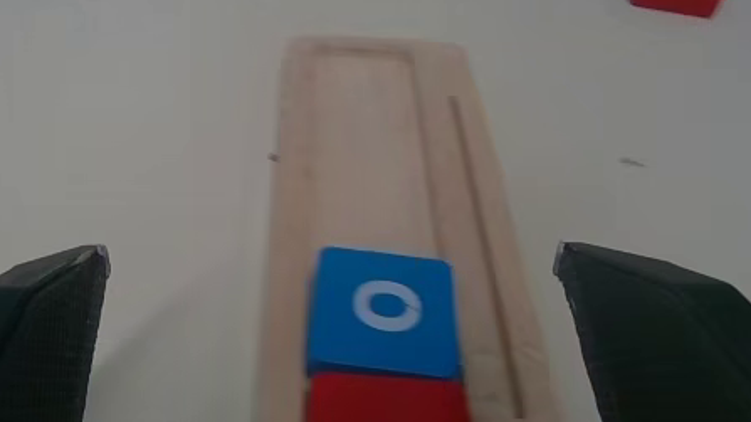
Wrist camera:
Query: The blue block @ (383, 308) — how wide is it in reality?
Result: about 2.8 cm
